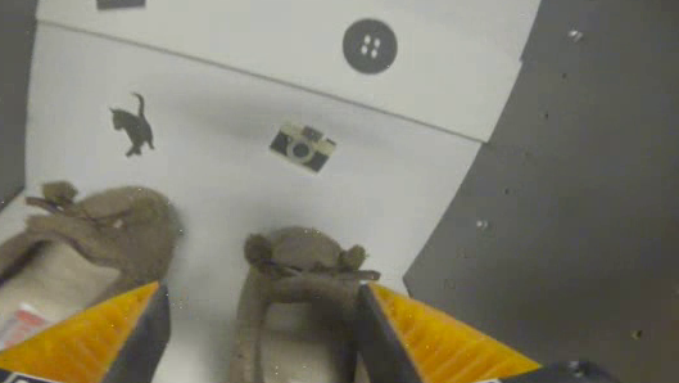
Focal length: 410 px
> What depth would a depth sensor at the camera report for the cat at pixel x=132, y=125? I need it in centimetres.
25.4
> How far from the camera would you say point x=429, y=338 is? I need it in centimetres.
12.0
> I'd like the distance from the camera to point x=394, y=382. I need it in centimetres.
10.6
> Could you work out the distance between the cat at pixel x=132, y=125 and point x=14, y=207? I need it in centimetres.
13.1
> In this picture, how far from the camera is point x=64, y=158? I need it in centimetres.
25.9
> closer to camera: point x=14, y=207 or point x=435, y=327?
point x=435, y=327
